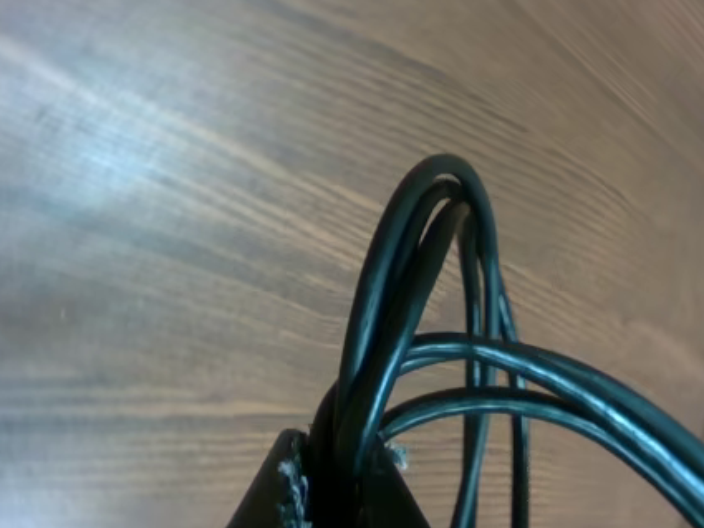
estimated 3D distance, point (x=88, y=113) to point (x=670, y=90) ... 604 millimetres
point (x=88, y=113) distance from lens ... 298 millimetres
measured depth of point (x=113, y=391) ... 320 millimetres
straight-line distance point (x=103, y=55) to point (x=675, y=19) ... 601 millimetres
